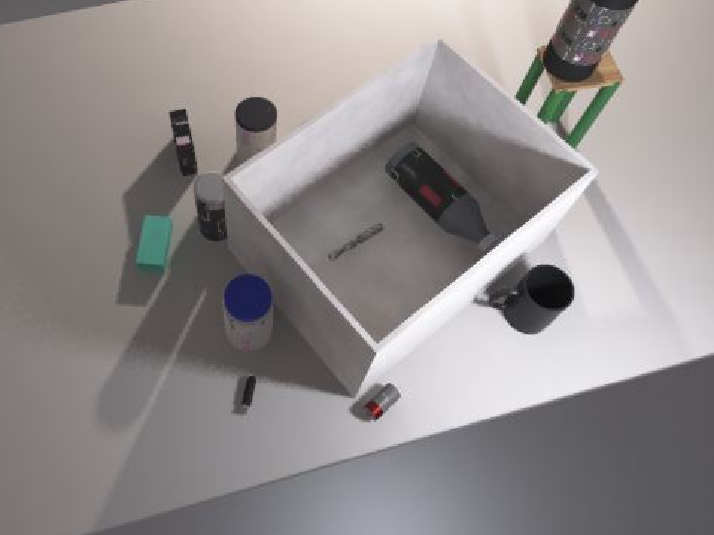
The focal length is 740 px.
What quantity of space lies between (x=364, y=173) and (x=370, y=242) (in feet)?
0.411

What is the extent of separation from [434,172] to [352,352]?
355mm

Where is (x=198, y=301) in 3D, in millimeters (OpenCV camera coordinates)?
(-238, 53, 1114)

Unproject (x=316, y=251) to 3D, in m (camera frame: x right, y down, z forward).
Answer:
(-0.063, -0.026, 1.168)

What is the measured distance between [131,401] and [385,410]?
0.357 meters

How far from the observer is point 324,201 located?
120.4cm

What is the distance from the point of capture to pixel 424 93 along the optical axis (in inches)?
47.41

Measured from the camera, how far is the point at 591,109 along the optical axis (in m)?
1.186

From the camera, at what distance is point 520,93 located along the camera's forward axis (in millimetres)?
1215

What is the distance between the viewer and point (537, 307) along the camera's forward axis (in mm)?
1071

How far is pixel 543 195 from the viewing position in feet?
3.731

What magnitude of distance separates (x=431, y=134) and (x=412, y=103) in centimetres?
7.5

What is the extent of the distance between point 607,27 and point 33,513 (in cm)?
99.2

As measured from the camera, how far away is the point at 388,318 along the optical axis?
3.734 feet

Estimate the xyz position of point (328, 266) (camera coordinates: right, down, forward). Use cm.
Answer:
(-4.4, -0.2, 116.0)

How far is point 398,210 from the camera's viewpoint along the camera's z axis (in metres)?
1.213

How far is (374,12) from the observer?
4.530 ft
